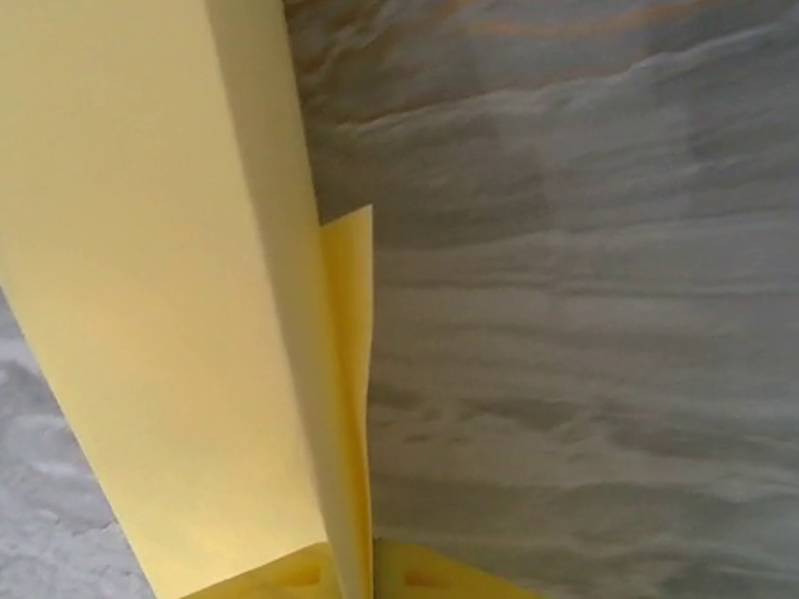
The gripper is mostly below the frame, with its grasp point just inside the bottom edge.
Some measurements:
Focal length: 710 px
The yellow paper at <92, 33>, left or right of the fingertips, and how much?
Close to 3.6 cm left.
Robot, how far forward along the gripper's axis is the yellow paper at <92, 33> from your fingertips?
About 3.2 cm along the axis.
